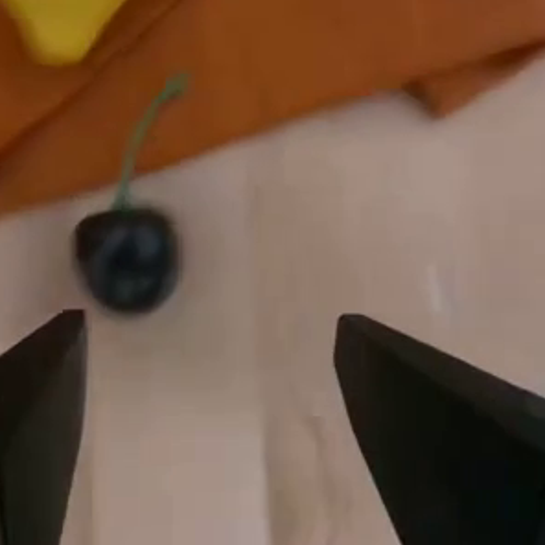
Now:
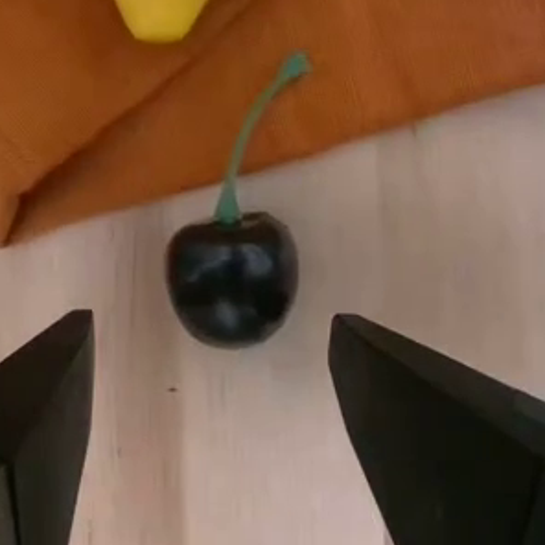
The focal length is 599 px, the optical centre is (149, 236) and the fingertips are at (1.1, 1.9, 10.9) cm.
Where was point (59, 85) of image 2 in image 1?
out of view
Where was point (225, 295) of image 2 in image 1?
[123, 270]
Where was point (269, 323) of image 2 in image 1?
[159, 294]
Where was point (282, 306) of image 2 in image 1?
[170, 280]
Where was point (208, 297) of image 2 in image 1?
[110, 271]
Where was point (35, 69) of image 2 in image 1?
out of view
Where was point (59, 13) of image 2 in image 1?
out of view
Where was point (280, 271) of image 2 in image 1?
[167, 250]
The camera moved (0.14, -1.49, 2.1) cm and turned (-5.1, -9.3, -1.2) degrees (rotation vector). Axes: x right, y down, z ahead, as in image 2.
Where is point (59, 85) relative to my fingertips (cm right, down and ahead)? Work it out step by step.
In image 1: out of view, so can't triangulate
Depth ≈ 11.4 cm
Right of the camera = (x − centre x) × depth / focal length = (59 − 149) × 11.4 / 599 = -1.7 cm
Down from the camera = (y − centre y) × depth / focal length = (85 − 236) × 11.4 / 599 = -2.9 cm
From the fingertips = (right, down, depth) − fingertips = (-1.7, -2.9, 11.4) − (1.1, 1.9, 10.9) = (-2.8, -4.8, 0.5) cm
Between the fingers? no
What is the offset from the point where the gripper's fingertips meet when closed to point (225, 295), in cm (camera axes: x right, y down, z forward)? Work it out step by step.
In image 1: (123, 270)
Lens distortion: small
Corrected for the turn = (123, 270) rotated by (5.1, 9.3, 1.2) degrees = (220, 217)
Disparity in y = 217 − 295 = -78 px
Pixels from centre = 217 − 236 = -19 px
Depth = (focal length × move down − pixels from centre × move ahead) / disparity = (599 × (-1.49) − (-19) × 2.1) / (-78) = (-892.51 − (-39.9)) / (-78) = -852.61 / (-78) = 10.9 cm
Right of the camera = (x − centre x) × depth / focal length = (225 − 149) × 10.9 / 599 = 1.4 cm
Down from the camera = (y − centre y) × depth / focal length = (295 − 236) × 10.9 / 599 = 1.1 cm
From the fingertips = (right, down, depth) − fingertips = (1.4, 1.1, 10.9) − (1.1, 1.9, 10.9) = (0.3, -0.8, 0.0) cm
Between the fingers? yes
